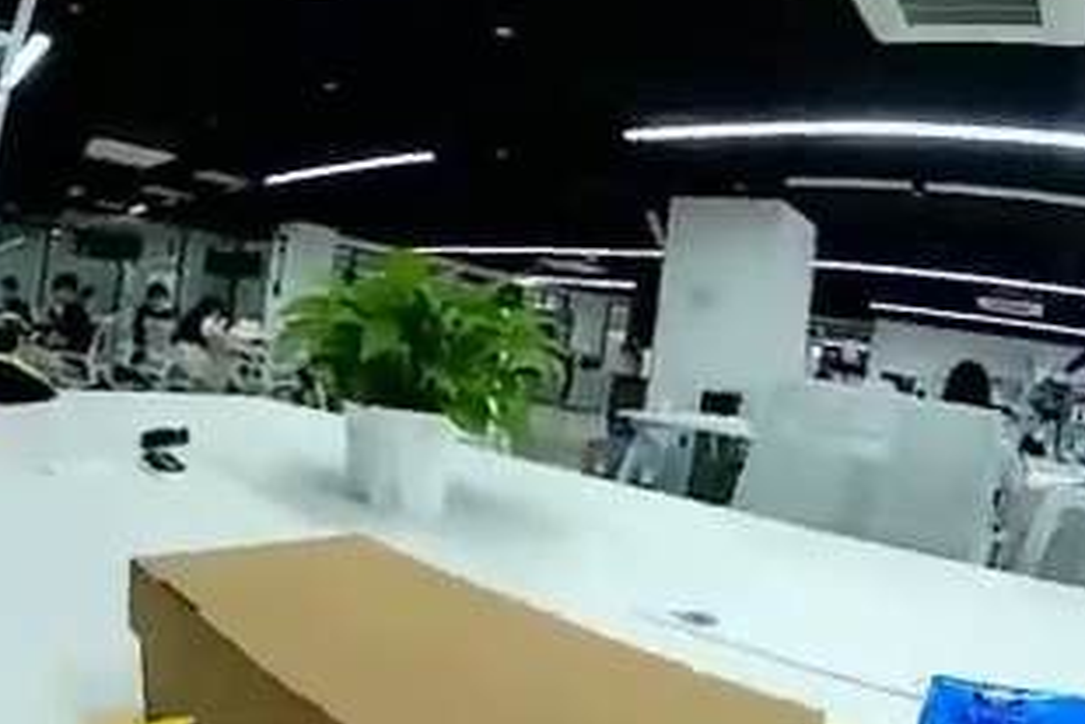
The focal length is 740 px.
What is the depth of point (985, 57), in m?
2.440
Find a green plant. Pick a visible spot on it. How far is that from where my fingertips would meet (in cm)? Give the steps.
Where the fingertips would meet: pixel (532, 705), depth ≈ 12.8 cm
Green plant: pixel (407, 337), depth ≈ 88.9 cm
Ahead = object depth - fingertip depth = 88.9 - 12.8 = 76.1 cm
Right of the fingertips ≈ -8.8 cm
Down from the fingertips ≈ -13.7 cm
Total distance = √(ahead² + right² + down²) = √(76.1² + (-8.8)² + (-13.7)²) = 77.8 cm
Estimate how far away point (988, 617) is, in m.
0.675
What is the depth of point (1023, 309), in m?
4.533
